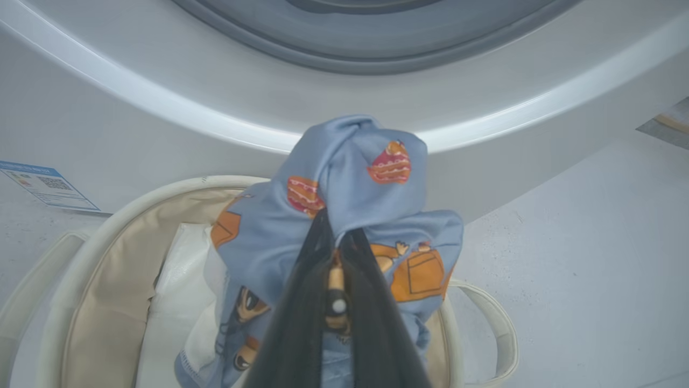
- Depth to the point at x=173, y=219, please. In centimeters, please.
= 27.1
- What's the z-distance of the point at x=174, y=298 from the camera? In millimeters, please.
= 287
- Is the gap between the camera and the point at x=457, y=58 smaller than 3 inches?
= No
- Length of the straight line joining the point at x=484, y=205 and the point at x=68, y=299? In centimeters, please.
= 43.1
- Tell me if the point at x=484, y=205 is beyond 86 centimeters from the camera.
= No
